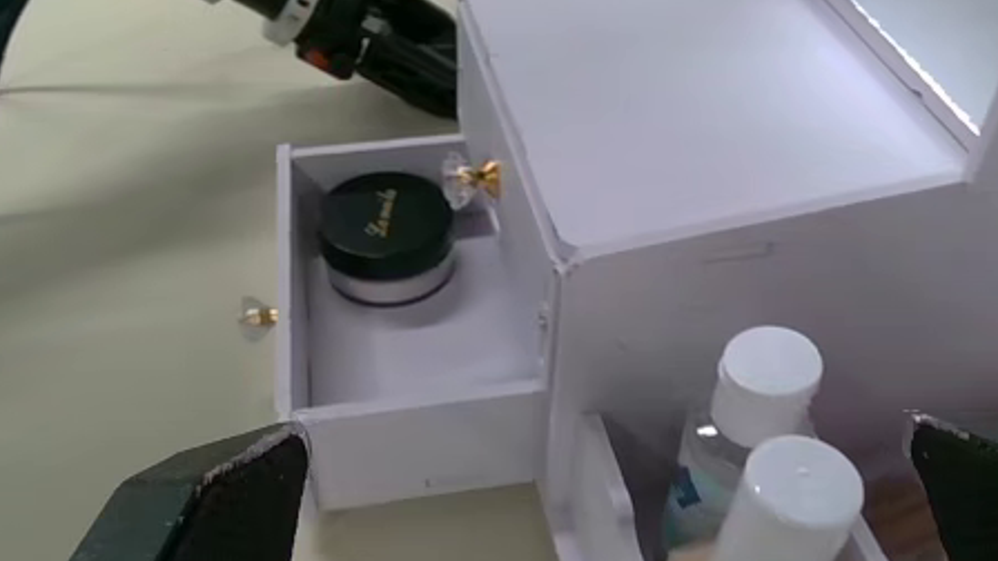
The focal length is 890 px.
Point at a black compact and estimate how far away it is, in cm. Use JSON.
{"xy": [386, 221], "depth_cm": 34.4}
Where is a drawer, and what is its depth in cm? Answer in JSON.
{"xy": [411, 419], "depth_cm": 27.2}
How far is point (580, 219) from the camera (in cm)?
22.8
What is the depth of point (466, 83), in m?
0.328
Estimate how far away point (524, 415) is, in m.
0.281
